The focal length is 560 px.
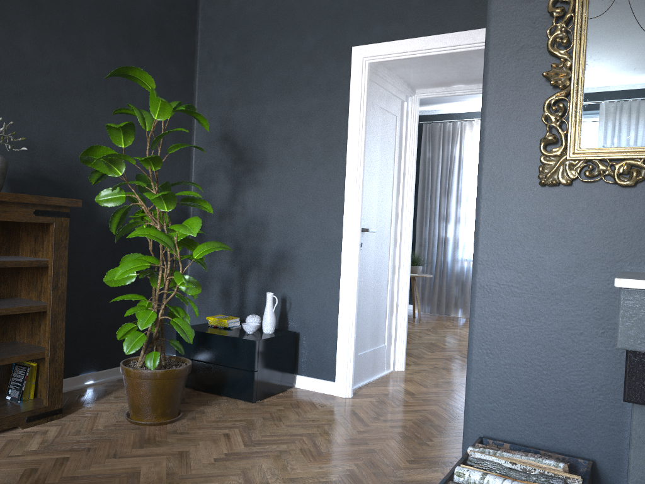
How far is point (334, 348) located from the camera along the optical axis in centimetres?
372

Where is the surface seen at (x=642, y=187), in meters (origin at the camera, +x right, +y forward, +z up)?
(1.06, 1.85, 0.21)

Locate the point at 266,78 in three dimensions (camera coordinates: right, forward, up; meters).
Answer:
(-0.40, 4.00, 1.23)

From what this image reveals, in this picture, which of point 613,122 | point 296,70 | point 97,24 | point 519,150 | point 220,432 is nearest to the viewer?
point 613,122

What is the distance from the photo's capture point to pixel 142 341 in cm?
285

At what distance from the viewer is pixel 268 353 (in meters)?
3.50

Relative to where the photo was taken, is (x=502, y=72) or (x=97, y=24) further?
(x=97, y=24)

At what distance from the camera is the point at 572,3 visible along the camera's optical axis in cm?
193

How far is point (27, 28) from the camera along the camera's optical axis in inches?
123

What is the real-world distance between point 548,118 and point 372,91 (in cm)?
204

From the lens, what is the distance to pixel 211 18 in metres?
4.25

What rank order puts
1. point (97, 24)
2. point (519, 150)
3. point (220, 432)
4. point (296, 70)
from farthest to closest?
point (296, 70)
point (97, 24)
point (220, 432)
point (519, 150)

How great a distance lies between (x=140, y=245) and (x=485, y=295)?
264 cm

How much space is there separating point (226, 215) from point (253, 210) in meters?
0.25

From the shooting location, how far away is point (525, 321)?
2037mm

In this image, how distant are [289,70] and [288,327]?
179cm

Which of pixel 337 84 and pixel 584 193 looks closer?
pixel 584 193

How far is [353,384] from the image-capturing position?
385 centimetres

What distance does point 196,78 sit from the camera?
4.32 m

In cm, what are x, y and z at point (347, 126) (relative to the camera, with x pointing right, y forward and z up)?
(16, 368, 82)

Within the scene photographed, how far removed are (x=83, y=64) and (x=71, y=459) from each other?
233 cm

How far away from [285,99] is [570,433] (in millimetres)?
2835

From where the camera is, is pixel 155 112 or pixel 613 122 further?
pixel 155 112
